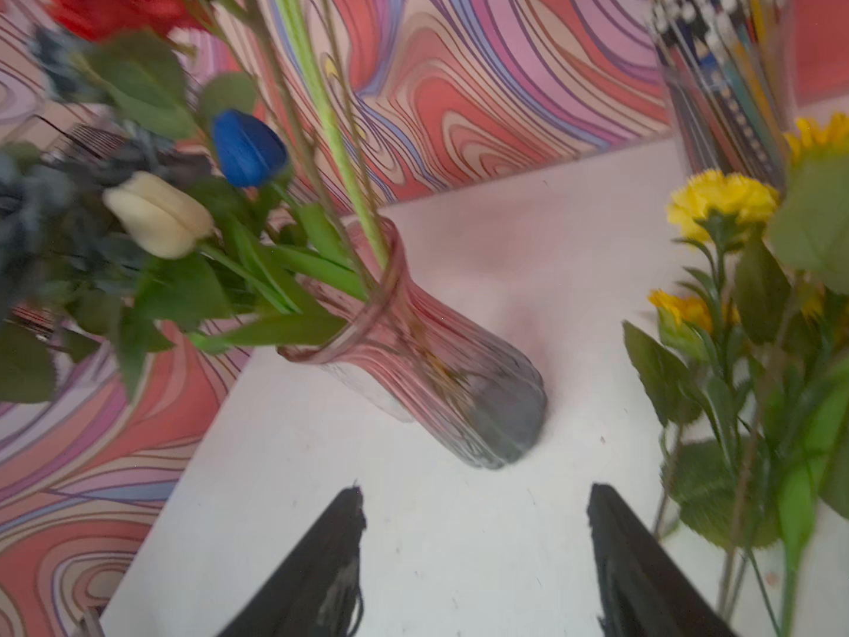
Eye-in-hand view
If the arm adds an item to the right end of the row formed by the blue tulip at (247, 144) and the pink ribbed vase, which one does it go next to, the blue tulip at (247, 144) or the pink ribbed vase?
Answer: The pink ribbed vase
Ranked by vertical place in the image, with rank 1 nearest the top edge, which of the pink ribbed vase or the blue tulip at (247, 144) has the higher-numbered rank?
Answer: The pink ribbed vase
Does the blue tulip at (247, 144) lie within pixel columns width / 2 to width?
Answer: No
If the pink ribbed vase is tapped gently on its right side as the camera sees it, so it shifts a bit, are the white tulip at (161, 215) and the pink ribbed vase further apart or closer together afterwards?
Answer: Closer together
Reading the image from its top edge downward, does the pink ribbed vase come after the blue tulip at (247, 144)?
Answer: Yes
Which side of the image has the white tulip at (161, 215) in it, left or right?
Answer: Left
